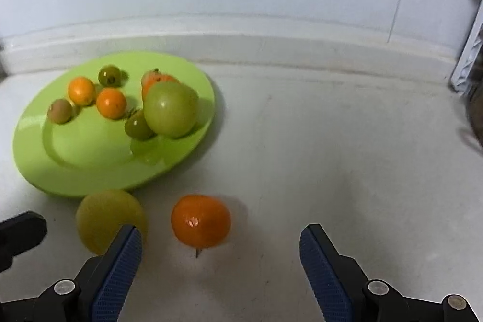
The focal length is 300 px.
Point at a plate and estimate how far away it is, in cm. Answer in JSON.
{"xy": [79, 157], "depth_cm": 25.9}
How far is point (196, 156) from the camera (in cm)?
26.5
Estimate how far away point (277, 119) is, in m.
0.298
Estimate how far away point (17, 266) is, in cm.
18.6
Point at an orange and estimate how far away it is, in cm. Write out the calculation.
Location: (111, 103)
Edges: (111, 87), (111, 119)
Size in the image = 119 - 87 = 32 px
Actual size ≈ 3.2 cm
Depth = focal length · actual size / size in the image = 300 · 3.2 / 32 = 30.0 cm
